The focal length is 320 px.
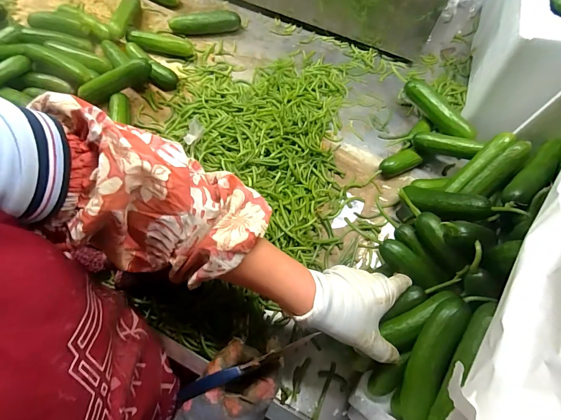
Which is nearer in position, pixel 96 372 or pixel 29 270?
pixel 29 270

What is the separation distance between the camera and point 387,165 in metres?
0.490

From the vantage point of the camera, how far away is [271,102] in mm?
529

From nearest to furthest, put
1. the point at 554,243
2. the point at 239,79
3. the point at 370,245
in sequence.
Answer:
the point at 554,243, the point at 370,245, the point at 239,79

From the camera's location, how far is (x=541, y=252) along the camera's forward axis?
175mm

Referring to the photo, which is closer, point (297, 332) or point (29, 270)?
point (29, 270)

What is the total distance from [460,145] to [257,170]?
29.6cm

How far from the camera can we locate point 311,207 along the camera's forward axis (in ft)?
1.563

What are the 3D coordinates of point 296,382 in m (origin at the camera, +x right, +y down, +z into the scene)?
(0.020, 0.215, 0.394)

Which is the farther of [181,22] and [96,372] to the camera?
[181,22]

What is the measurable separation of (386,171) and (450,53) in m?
0.321

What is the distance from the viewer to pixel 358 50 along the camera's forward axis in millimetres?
602

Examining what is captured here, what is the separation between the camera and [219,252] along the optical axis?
259 mm

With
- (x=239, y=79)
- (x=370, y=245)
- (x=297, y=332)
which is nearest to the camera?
(x=297, y=332)

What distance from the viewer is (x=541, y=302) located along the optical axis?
158mm

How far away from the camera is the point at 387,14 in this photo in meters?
0.624

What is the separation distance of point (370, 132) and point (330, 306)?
1.140 feet

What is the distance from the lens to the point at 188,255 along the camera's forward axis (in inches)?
10.67

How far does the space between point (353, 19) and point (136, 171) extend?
57.4cm

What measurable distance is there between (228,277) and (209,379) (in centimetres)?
9.5

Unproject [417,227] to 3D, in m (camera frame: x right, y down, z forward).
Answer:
(0.173, 0.022, 0.400)

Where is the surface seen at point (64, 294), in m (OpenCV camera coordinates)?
(-0.147, 0.057, 0.215)

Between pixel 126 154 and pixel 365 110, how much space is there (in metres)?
0.435
